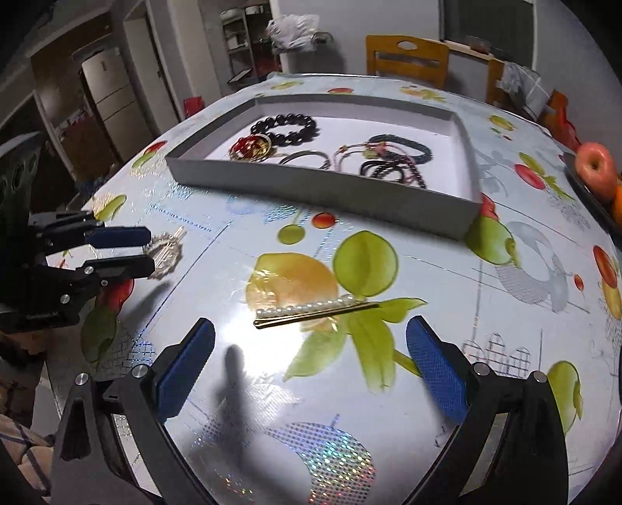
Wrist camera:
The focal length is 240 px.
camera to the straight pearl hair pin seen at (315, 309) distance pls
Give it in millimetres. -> Estimated at 131 millimetres.
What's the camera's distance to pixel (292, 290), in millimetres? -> The depth is 141 millimetres.
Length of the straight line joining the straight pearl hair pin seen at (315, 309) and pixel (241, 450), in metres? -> I'd say 0.088 metres.
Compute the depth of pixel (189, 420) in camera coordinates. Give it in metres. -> Roughly 0.095 metres.
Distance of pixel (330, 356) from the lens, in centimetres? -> It's 11.4 centimetres away.
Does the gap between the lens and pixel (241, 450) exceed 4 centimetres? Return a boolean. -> true
